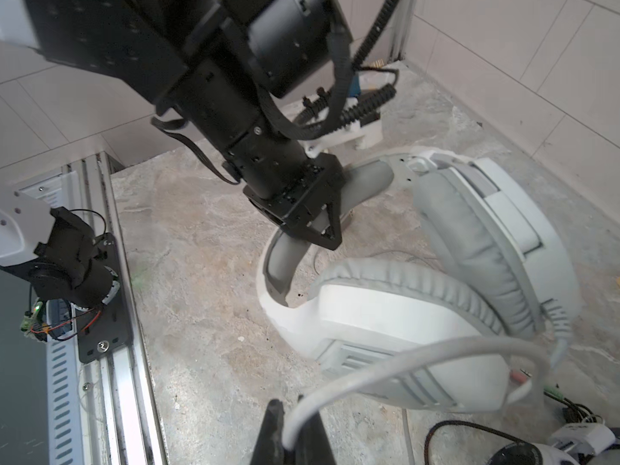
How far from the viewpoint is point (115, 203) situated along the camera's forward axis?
532mm

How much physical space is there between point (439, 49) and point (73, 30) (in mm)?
733

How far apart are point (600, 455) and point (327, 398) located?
43.9 cm

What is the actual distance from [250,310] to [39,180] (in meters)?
0.53

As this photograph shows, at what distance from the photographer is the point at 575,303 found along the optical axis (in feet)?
0.50

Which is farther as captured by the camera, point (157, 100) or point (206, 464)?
point (206, 464)

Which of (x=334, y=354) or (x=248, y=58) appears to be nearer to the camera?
(x=334, y=354)

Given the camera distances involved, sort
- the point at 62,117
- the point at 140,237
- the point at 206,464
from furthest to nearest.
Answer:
the point at 62,117, the point at 140,237, the point at 206,464

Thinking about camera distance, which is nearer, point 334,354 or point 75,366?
point 334,354

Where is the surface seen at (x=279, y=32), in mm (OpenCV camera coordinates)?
(-18, -107, 173)

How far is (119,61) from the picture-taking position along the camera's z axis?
6.02 inches

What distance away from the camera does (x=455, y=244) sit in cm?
16.3

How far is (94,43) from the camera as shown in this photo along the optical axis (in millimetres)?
144

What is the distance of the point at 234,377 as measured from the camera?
0.37 m

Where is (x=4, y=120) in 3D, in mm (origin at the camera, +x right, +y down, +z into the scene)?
(-535, -184, 485)

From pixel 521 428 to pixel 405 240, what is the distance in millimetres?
258

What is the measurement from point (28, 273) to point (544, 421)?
2.026 feet

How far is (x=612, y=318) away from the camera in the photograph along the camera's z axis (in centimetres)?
40.8

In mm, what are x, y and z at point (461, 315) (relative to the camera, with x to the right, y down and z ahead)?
(68, 36, 133)

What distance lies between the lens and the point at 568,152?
534 millimetres

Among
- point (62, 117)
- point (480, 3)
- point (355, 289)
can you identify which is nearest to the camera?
point (355, 289)

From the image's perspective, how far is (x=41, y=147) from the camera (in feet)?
1.77

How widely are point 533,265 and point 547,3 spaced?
1.802 ft
